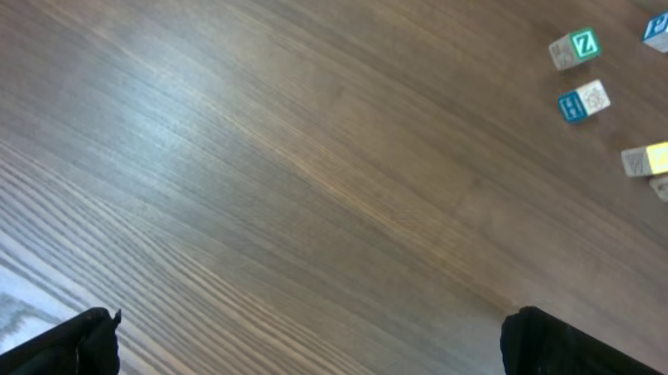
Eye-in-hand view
If you stretched a string from the point at x=552, y=157 straight to the point at x=308, y=256, how long would it be? Tell me briefly.
Best guess: 28.5 centimetres.
What distance separates the point at x=58, y=54 from the camera? Tell me briefly.
Close to 37.2 centimetres.
How far is the point at x=445, y=52 from me, looking through this camera? Tell me briefly.
Maybe 44.3 centimetres.
is the point at x=552, y=157 closer than 30 centimetres to the camera
Return a boolean.
False
How far from the point at x=586, y=246 is the point at x=445, y=52? Answer in a sentence.
I'd say 25.8 centimetres.
Please give distance of the point at x=58, y=54 from the point at x=210, y=142. Tell me briefly.
Estimated: 16.3 centimetres.
